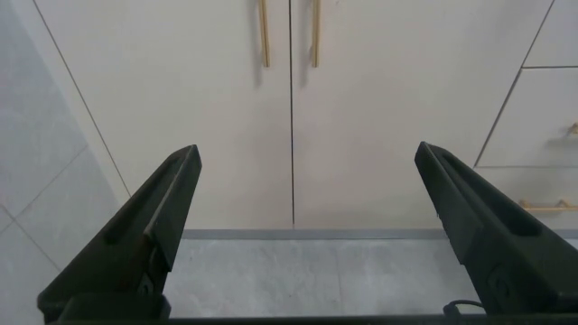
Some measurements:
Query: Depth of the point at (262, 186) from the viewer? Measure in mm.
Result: 660 millimetres
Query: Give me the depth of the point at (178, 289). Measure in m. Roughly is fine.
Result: 0.74 metres
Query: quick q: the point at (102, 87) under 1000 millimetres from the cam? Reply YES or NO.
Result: YES
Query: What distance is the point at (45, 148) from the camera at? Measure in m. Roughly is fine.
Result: 0.50 metres
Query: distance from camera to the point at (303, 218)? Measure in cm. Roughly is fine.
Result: 73 centimetres
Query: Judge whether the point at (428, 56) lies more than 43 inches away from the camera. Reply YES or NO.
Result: NO
